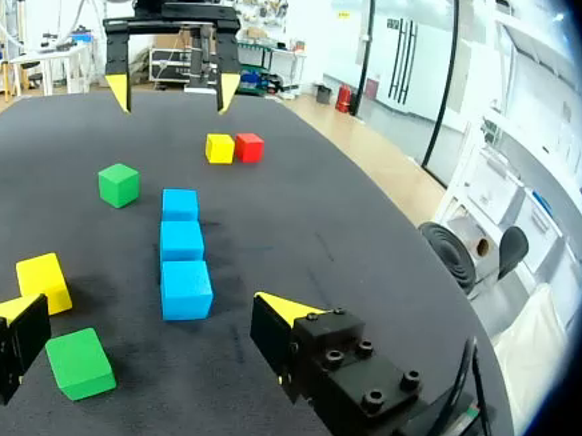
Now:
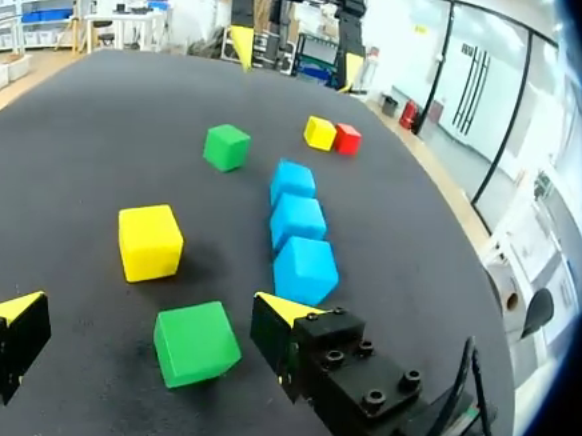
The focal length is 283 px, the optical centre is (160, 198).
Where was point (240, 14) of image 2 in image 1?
[115, 61]
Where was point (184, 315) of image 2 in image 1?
[65, 341]
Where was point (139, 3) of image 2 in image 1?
[63, 39]
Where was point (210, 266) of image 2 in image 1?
[102, 296]
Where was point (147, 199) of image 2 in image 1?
[45, 247]
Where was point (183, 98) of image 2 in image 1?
[89, 140]
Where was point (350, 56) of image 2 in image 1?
[225, 76]
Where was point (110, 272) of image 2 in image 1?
hidden
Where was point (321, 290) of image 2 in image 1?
[199, 304]
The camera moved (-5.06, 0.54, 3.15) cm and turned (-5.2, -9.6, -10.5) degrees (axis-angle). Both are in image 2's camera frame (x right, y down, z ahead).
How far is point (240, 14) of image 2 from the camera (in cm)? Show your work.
Same point in image 1: (115, 61)
Lens distortion: too large to triangulate
Depth ≈ 20.0 cm
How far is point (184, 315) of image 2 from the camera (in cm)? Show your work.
Same point in image 1: (65, 341)
Lens distortion: too large to triangulate
Depth ≈ 11.4 cm
